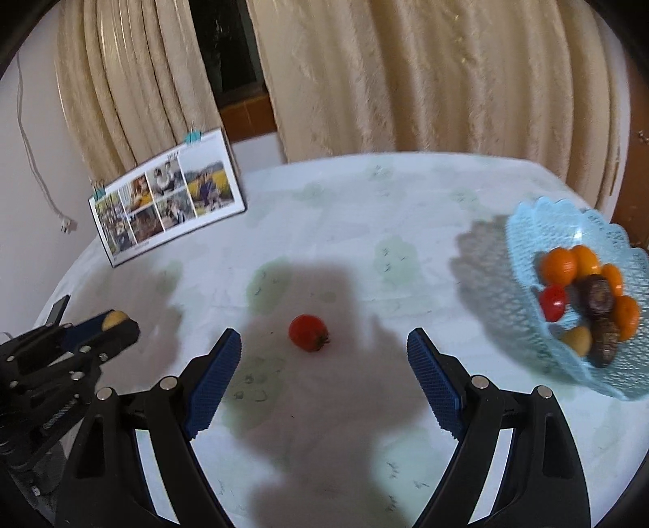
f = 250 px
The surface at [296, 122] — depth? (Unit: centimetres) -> approximately 56.6 cm
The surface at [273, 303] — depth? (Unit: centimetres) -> approximately 21.9 cm
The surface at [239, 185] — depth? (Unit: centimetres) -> approximately 36.2 cm
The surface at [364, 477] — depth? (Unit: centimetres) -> approximately 10.2 cm
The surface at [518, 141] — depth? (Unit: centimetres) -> approximately 50.4 cm
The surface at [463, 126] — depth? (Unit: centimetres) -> approximately 49.5 cm
